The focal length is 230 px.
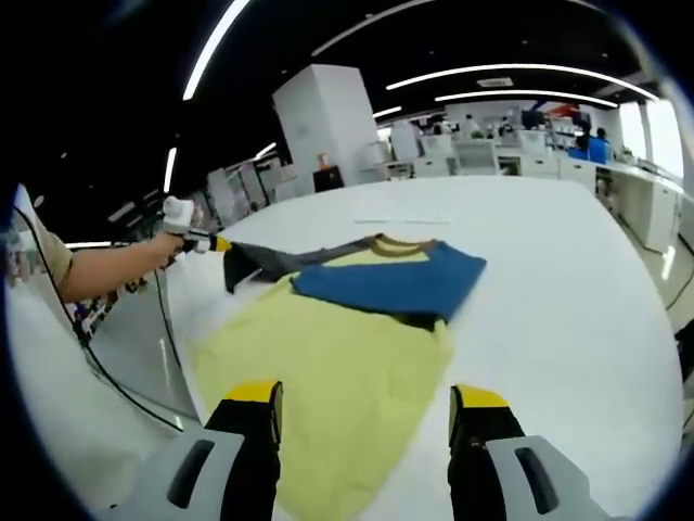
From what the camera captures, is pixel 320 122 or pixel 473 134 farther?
pixel 473 134

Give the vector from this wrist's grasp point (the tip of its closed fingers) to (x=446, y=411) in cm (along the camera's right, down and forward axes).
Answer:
(5.8, 5.1, 2.4)

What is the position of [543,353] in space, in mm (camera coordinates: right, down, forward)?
(173, 70, 155)

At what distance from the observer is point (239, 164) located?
4360 millimetres

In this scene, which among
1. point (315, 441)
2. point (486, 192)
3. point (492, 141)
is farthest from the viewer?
point (492, 141)

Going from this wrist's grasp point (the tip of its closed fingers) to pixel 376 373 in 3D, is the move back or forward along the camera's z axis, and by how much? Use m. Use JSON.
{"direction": "forward", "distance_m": 0.077}

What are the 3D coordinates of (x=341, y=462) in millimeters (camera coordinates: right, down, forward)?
(-14, 141, 134)

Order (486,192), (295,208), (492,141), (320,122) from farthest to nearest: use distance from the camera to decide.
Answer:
(320,122) → (492,141) → (295,208) → (486,192)

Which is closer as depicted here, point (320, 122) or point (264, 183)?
point (320, 122)

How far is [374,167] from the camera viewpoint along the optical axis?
8.447 ft

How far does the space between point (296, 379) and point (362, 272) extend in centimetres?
20.2

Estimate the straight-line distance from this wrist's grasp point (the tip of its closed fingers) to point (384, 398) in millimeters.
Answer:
71

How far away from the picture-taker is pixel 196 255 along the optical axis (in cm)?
110.7

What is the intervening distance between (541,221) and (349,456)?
51.8 cm

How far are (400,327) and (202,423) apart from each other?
27.3 centimetres

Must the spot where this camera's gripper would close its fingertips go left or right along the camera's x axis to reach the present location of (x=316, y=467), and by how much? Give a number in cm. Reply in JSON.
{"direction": "left", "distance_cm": 4.5}

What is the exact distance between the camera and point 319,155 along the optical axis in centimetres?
266.7

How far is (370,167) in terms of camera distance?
8.674 feet

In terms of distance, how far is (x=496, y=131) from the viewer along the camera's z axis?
13.472 ft

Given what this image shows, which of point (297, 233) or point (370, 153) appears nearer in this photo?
point (297, 233)

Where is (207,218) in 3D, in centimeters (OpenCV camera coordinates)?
(-344.2, -135.8, 429.8)

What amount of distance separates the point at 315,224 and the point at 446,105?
657.1cm

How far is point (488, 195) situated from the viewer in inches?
22.65

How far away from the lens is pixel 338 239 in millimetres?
562

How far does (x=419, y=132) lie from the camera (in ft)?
7.104

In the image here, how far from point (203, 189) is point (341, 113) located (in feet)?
12.069

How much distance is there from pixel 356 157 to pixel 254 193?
3.094m
